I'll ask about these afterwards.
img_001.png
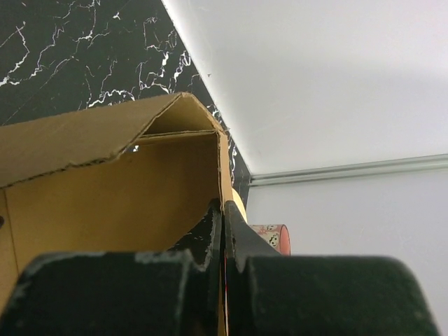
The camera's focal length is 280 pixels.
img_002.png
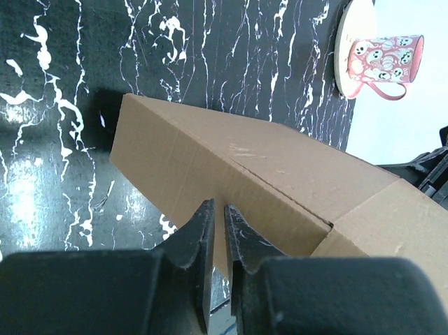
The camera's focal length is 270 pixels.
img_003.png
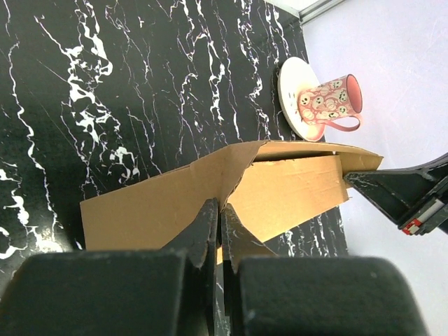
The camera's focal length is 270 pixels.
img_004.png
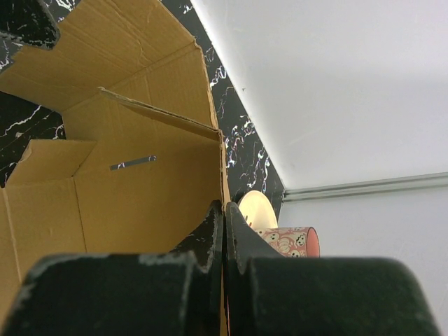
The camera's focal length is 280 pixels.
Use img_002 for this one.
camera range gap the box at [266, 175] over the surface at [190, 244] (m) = 0.07
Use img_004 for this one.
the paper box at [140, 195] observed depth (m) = 0.22
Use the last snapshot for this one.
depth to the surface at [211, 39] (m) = 0.55
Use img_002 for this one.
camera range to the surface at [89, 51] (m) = 0.21
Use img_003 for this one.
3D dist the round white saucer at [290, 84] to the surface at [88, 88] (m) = 0.45
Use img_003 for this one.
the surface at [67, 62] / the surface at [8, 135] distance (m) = 0.11
